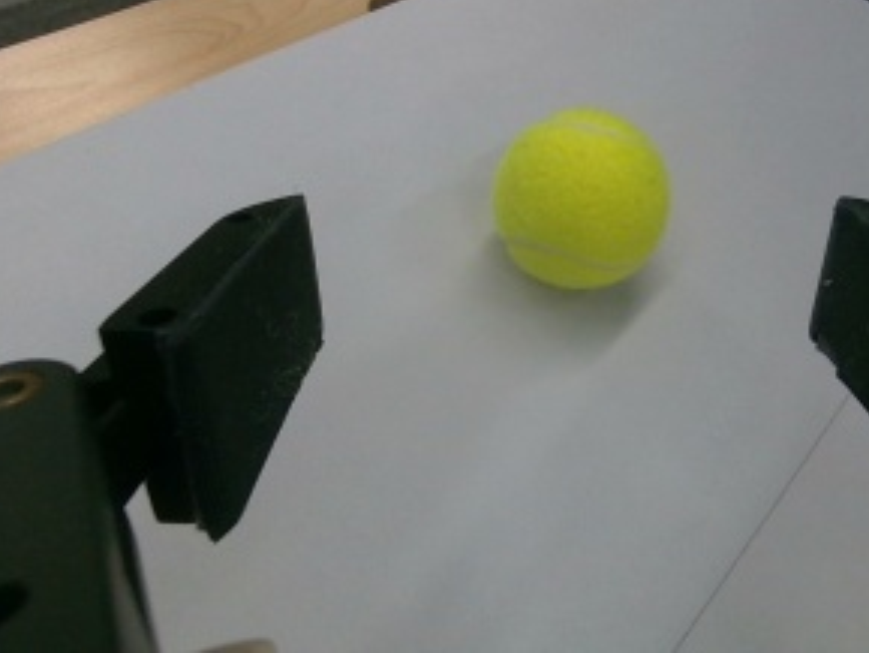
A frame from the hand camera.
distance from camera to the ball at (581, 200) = 8.6 in
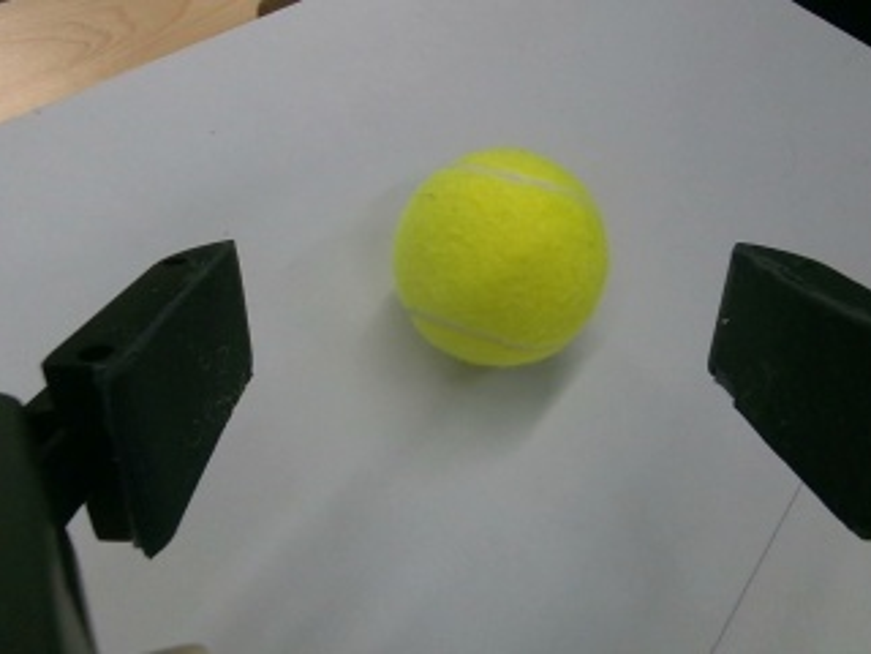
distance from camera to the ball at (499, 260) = 6.1 in
